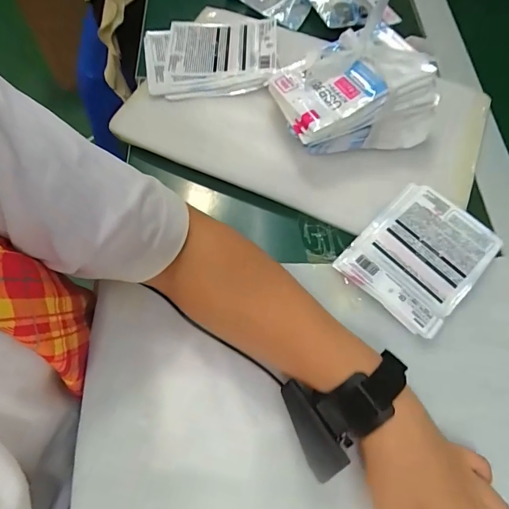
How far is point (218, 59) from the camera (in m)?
0.480
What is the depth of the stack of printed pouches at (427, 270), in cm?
38.6
